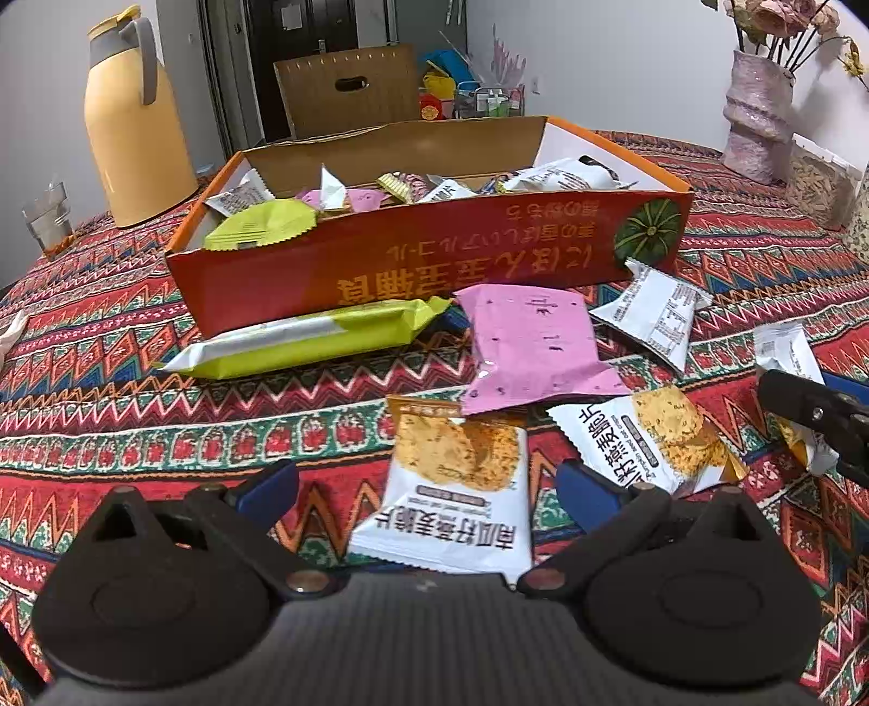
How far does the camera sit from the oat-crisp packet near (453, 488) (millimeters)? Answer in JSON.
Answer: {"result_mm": 142}
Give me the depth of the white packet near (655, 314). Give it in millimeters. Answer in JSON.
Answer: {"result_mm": 195}
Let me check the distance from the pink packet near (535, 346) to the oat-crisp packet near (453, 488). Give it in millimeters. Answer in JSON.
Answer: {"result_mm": 78}
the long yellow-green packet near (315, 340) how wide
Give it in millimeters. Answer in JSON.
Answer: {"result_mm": 23}
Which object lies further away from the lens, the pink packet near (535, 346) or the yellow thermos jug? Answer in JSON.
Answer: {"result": "yellow thermos jug"}
